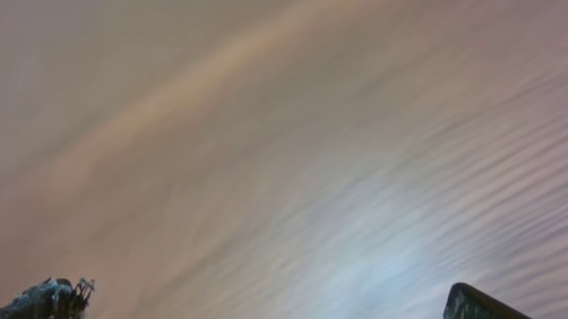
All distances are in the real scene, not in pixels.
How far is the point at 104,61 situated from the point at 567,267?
503 mm

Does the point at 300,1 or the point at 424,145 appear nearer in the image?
the point at 424,145

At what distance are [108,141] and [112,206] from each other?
0.323 feet

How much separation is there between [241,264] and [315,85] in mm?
206

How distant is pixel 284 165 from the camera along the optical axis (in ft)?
1.25

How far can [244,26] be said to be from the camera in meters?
0.48

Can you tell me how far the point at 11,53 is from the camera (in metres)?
0.40

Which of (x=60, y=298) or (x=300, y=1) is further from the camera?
(x=300, y=1)

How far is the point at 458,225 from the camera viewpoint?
30.7cm

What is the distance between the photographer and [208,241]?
376 mm

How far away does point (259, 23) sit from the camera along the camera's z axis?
476 millimetres

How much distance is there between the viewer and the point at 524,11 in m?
0.36

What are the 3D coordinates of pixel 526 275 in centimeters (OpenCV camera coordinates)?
(18.1, 8.7, 27.8)

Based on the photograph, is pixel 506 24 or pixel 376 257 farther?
pixel 506 24

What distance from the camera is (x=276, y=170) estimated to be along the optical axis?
38.2 centimetres

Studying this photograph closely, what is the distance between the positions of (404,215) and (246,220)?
15.2 centimetres

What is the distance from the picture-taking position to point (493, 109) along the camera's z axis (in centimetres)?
33.5

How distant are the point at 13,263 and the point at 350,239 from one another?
435mm

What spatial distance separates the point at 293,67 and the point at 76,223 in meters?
0.33

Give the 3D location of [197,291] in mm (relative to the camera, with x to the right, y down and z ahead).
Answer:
(-86, 131, 358)

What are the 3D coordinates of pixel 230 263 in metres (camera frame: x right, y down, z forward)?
(-0.053, 0.102, 0.358)

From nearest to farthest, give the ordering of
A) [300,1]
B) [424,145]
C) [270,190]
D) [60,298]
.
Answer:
[60,298], [424,145], [270,190], [300,1]

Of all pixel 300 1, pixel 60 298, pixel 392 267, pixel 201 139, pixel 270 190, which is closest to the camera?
pixel 60 298
